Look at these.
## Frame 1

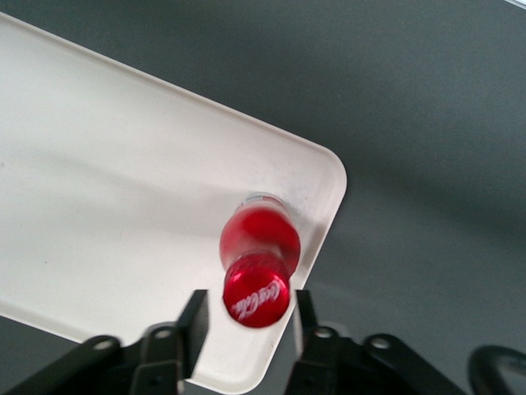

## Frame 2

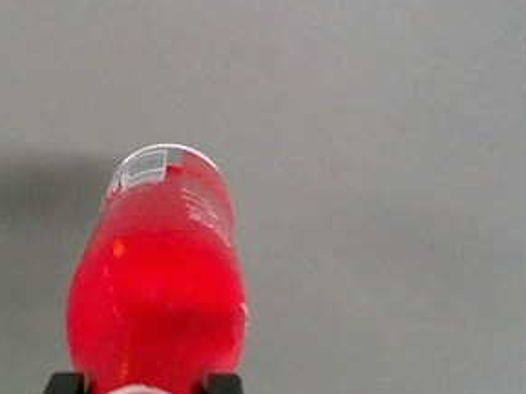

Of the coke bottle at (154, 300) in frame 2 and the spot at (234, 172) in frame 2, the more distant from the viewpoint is the spot at (234, 172) in frame 2.
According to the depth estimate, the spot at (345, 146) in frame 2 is 49.2 cm from the camera.
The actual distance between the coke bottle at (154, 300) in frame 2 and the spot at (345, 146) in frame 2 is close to 34.6 cm.
